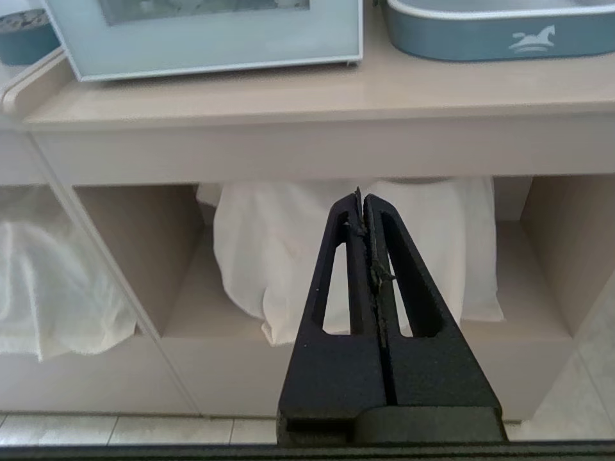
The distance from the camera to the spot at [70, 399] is 1.090 m.
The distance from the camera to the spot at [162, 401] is 1.065 m.
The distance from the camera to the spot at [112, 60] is 0.543 m.
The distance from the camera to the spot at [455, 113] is 0.460 m.
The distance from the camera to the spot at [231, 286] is 0.823 m.
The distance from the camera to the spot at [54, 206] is 0.840 m.
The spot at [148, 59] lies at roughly 0.541 m from the camera.
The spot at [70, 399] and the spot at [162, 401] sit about 0.242 m from each other.
